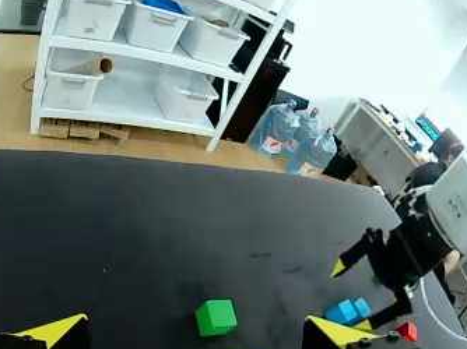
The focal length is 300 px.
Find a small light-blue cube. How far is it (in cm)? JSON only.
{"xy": [341, 314], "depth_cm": 35.7}
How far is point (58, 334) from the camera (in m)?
0.085
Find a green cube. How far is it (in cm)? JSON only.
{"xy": [217, 318], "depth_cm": 28.4}
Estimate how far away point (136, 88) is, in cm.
175.1
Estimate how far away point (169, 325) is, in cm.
28.8
